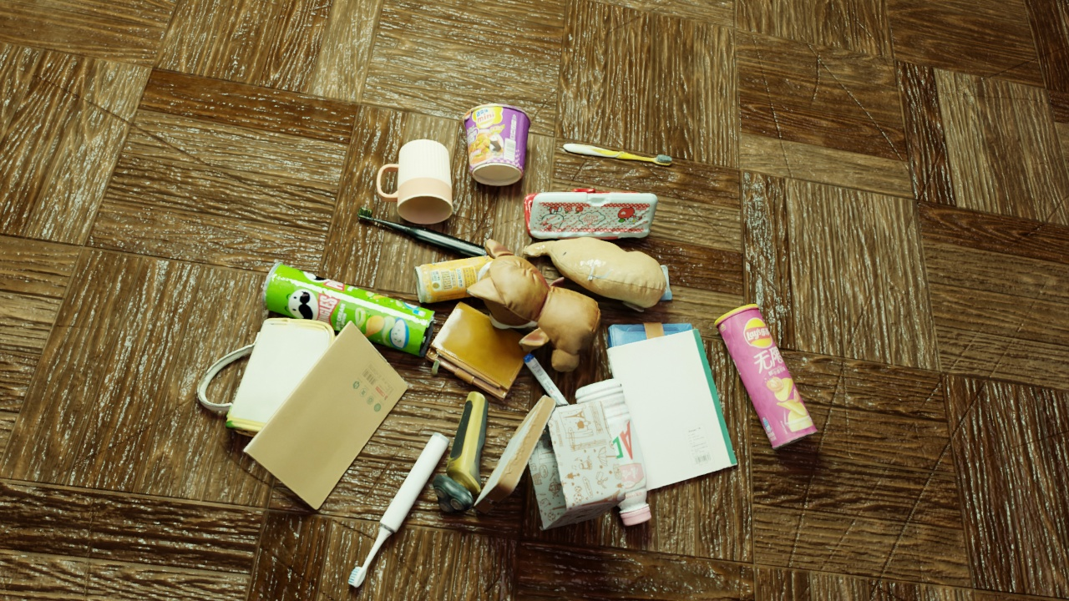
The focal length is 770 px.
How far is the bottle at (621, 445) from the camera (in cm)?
106.6
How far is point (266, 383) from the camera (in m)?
1.01
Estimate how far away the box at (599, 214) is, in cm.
121.0
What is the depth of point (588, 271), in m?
1.12
